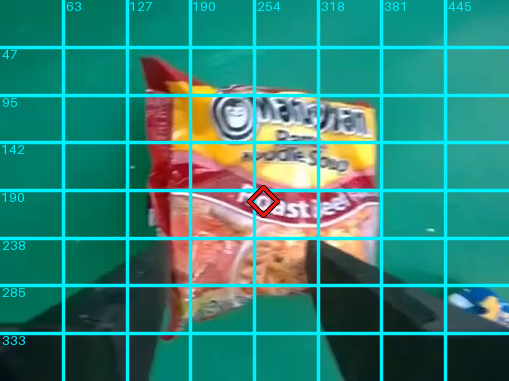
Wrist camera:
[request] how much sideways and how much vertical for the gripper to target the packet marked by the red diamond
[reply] right: 13 mm, up: 4 mm
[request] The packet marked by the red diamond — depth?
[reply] 142 mm
